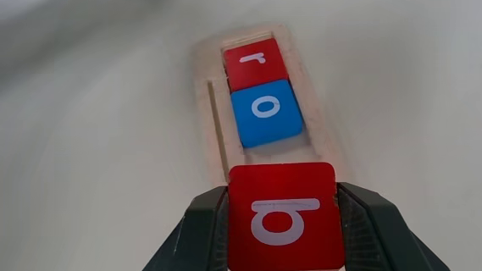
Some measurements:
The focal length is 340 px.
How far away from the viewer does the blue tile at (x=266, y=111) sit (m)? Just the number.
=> 0.171
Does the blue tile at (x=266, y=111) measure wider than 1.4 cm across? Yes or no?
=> Yes
